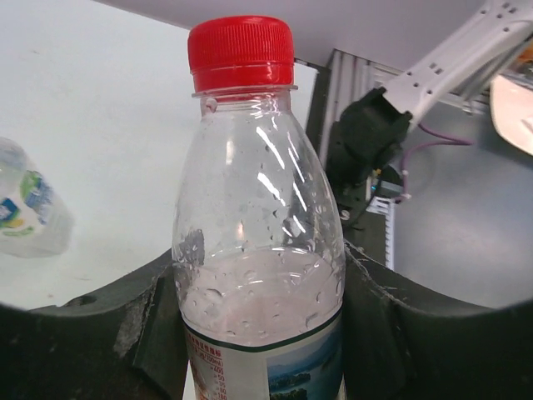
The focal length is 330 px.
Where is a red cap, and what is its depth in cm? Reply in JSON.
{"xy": [246, 50], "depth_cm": 8.8}
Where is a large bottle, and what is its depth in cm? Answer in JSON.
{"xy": [258, 247], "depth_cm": 9.0}
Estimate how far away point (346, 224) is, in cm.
47.2
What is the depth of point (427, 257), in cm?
48.7
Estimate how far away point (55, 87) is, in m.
0.500
